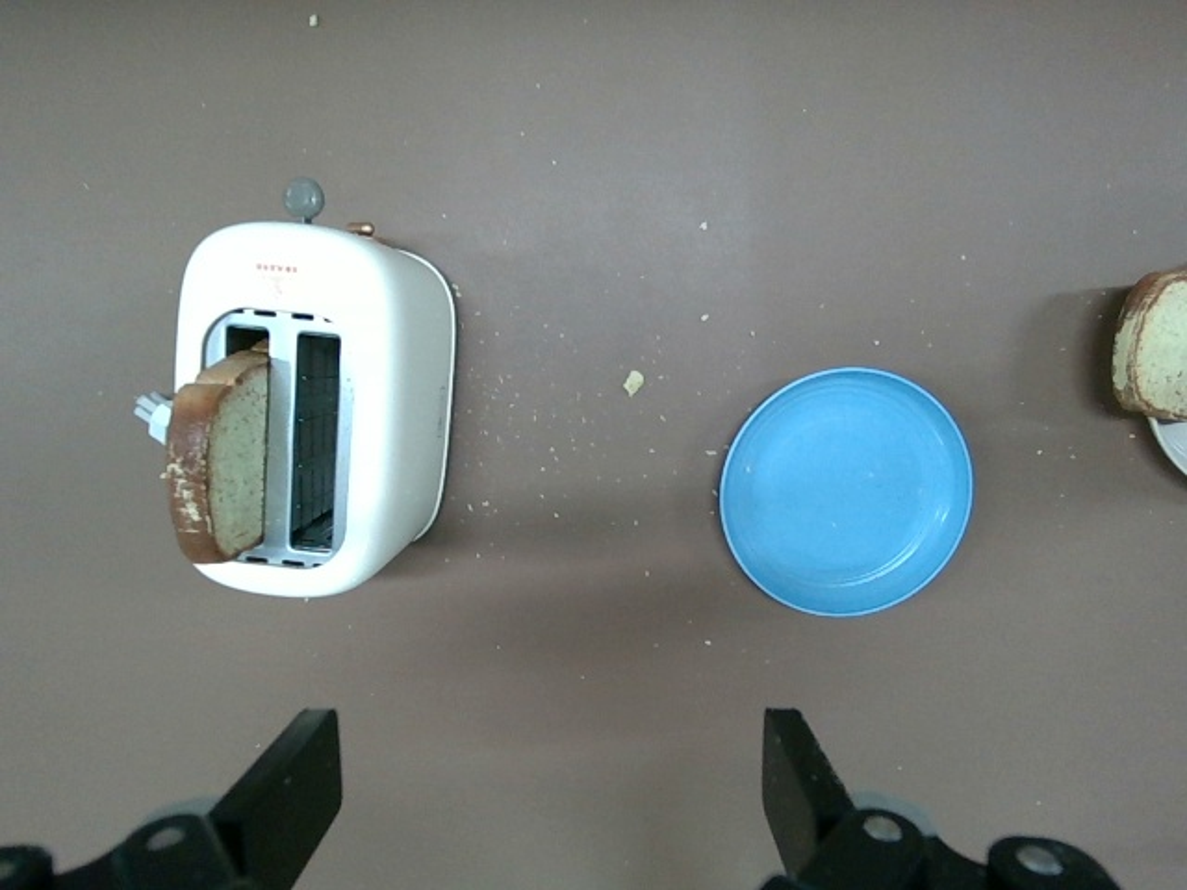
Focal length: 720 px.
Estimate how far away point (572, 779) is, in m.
0.62
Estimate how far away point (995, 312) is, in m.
0.56
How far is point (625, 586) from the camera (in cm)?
59.5
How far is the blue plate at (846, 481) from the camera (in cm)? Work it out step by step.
Physical size: about 19.7 cm
Opposite edges: (720, 491), (970, 491)
Apparent size = 970 - 720 = 250 px
Distance from the camera = focal length * physical size / apparent size = 720 * 19.7 / 250 = 56.7 cm
